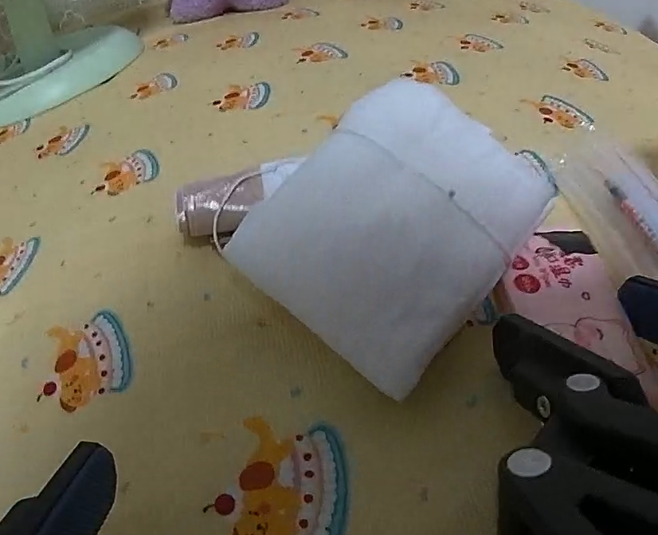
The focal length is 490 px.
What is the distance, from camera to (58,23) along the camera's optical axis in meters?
0.474

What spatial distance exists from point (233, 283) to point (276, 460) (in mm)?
68

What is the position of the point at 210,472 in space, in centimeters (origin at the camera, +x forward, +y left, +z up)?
(12.0, 3.1, -5.4)

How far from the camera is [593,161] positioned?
0.214 m

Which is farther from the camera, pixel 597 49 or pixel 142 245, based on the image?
pixel 597 49

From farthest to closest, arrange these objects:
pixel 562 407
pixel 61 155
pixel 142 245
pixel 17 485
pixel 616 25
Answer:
pixel 616 25
pixel 61 155
pixel 142 245
pixel 17 485
pixel 562 407

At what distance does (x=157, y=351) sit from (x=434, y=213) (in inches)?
3.77

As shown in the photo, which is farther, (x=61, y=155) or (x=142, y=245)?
(x=61, y=155)

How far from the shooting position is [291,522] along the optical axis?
109mm

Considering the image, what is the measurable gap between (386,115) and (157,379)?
0.109 m

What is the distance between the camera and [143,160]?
238 millimetres

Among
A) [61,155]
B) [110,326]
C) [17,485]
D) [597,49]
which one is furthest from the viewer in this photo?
[597,49]

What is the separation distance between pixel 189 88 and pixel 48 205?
0.422ft

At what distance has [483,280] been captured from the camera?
13.4 cm

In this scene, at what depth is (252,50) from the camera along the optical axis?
343mm

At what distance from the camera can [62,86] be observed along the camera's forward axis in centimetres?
32.6

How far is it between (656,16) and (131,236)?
0.913 m

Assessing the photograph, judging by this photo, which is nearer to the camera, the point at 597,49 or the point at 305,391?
the point at 305,391

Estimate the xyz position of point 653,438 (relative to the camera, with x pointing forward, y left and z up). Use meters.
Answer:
(0.061, -0.052, -0.025)

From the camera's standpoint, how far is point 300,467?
0.393 ft

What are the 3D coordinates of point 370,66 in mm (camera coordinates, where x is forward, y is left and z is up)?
(301, -28, 131)

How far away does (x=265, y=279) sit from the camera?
0.143m

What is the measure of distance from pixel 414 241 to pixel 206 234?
91mm
